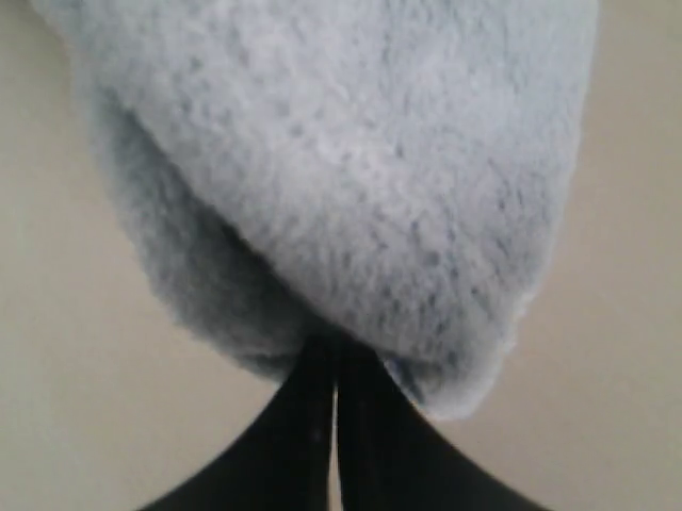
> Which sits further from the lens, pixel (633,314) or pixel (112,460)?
pixel (112,460)
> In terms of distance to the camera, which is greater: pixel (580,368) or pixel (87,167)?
pixel (87,167)
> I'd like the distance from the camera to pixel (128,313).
approx. 6 inches
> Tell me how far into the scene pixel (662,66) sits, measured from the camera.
approx. 6 inches
